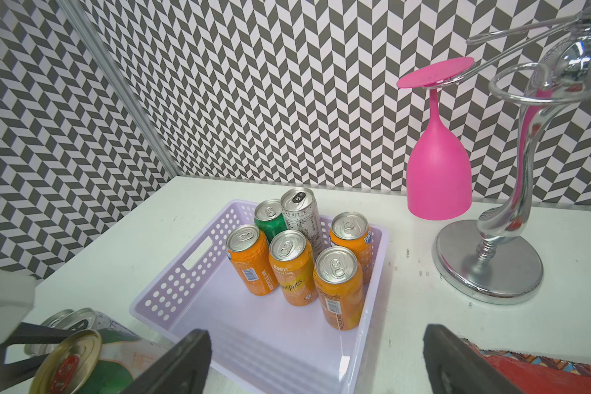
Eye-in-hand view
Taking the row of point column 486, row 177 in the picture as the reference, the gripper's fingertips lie below it.
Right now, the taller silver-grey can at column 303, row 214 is 9.7 inches from the gripper tips.
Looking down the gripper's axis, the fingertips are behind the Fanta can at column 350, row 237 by 7.8 inches.
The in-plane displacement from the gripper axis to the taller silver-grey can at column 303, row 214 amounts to 0.1 inches left and 2.8 inches down.
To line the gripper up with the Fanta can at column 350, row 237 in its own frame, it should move 2.4 inches right and 3.4 inches down.
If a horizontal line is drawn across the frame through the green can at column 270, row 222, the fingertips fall below it.
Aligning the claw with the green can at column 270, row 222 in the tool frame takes 2.3 inches left and 3.8 inches down.
